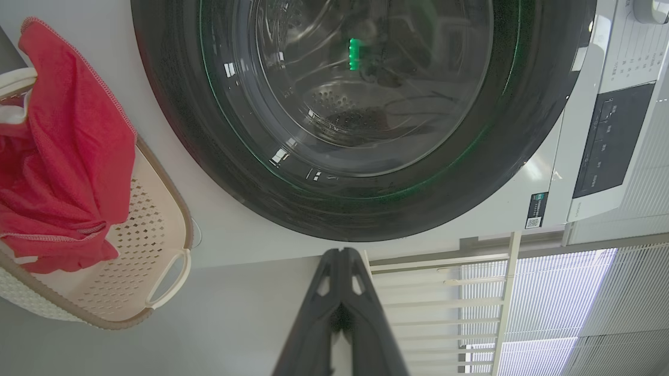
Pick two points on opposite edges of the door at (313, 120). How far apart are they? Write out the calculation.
True span ≈ 46.4 cm
Endpoints: (168, 120), (556, 120)
Apparent span = 556 − 168 = 388 px
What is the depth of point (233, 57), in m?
0.368
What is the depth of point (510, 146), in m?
0.349
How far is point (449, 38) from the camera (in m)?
0.348
